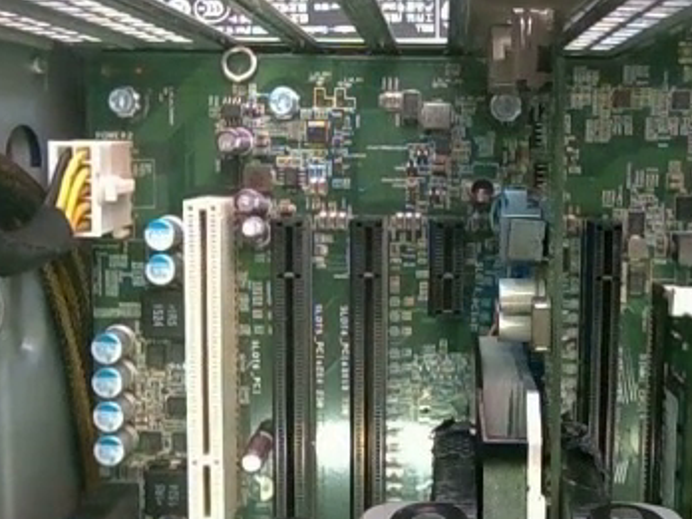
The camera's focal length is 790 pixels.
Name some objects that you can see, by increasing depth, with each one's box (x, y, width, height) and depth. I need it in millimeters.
- multicolored wire bundle: [48, 149, 43, 84]; 179 mm
- white power connector: [48, 139, 87, 100]; 190 mm

